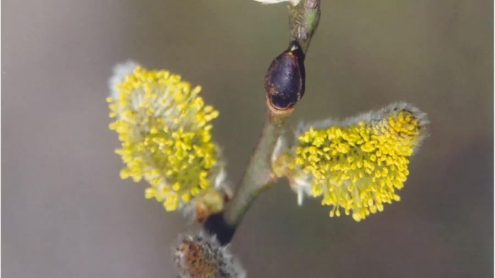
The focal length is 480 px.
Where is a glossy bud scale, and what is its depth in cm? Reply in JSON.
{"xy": [286, 78], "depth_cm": 6.8}
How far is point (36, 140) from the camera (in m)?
0.102
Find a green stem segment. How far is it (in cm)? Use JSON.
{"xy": [249, 182], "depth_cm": 7.9}
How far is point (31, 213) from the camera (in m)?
0.102
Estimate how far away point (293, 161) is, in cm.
7.4
